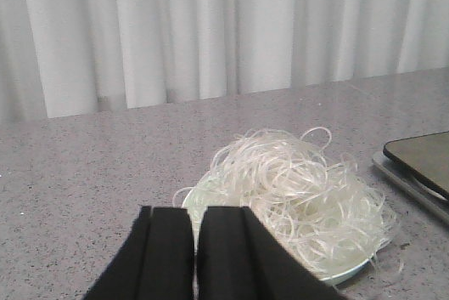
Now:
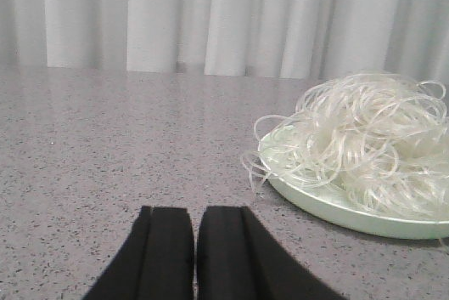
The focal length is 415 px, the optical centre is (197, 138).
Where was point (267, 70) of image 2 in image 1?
[187, 92]
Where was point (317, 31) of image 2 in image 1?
[226, 51]
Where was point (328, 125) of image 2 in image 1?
[236, 194]
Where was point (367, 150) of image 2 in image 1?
[269, 214]
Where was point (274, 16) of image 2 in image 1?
[184, 42]
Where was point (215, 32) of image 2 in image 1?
[130, 68]
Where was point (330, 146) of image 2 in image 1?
hidden
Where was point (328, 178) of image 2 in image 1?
hidden
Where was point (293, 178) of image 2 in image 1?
hidden
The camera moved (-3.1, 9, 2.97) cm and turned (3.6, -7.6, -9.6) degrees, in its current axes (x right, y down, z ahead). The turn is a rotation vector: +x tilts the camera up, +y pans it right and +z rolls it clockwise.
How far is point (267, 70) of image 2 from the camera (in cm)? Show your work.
Match in image 1: (187, 92)
Lens distortion: small
With the camera's turn undone = (187, 92) rotated by (-3.6, 7.6, 9.6) degrees = (248, 122)
Shift in y = 122 − 70 = 52 px
Pixels from centre = 122 − 138 = -16 px
Depth = (focal length × move down − pixels from centre × move ahead) / shift = (415 × 9 − (-16) × 2.97) / 52 = (3735 − (-47.52)) / 52 = 3782.52 / 52 = 72.7 cm
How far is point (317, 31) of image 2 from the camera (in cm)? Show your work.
Match in image 1: (226, 51)
Lens distortion: small
With the camera's turn undone = (226, 51) rotated by (-3.6, 7.6, 9.6) degrees = (293, 87)
Shift in y = 87 − 31 = 56 px
Pixels from centre = 87 − 138 = -51 px
Depth = (focal length × move down − pixels from centre × move ahead) / shift = (415 × 9 − (-51) × 2.97) / 56 = (3735 − (-151.47)) / 56 = 3886.47 / 56 = 69.4 cm
